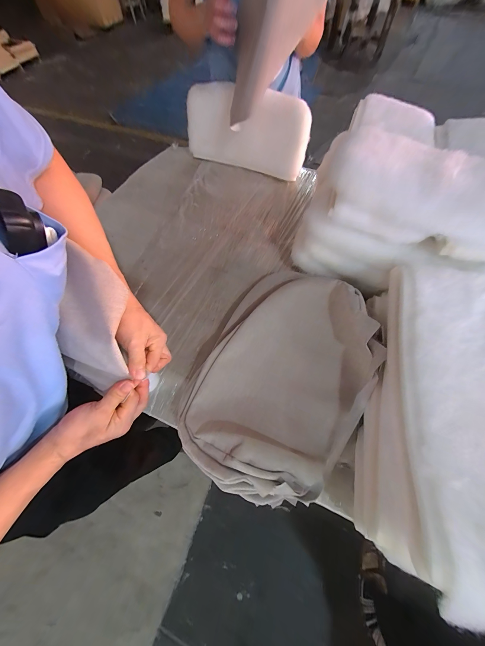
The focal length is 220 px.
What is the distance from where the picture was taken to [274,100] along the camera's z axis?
26.87 inches

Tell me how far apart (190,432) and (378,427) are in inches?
12.45

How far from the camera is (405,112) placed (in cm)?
57.5

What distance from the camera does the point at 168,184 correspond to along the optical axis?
2.692 ft

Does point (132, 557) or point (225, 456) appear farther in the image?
point (132, 557)

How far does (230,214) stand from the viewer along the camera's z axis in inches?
29.73

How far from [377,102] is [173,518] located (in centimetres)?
166.3

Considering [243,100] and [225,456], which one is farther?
[243,100]

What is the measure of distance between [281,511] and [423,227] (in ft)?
4.084

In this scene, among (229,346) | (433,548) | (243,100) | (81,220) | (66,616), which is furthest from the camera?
(66,616)

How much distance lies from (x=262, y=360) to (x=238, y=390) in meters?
0.086

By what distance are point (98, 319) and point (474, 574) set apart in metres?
0.501

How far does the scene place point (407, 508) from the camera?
27.3cm

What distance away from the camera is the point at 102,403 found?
0.325 meters

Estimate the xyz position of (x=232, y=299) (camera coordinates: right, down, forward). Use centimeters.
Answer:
(-2.7, -6.5, 60.8)

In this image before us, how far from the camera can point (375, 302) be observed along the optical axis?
51.3 cm

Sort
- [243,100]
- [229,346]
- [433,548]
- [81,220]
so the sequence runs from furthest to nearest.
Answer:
[243,100] → [229,346] → [81,220] → [433,548]

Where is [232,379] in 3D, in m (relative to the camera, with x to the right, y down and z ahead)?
(-0.021, 0.115, 0.446)

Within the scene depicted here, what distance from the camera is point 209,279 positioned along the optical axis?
0.643 metres

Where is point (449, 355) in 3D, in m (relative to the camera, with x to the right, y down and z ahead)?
(0.320, 0.050, 0.339)

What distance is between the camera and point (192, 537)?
3.158 ft

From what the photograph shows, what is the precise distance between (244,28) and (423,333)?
0.859 m

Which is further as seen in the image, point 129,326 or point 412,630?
point 412,630
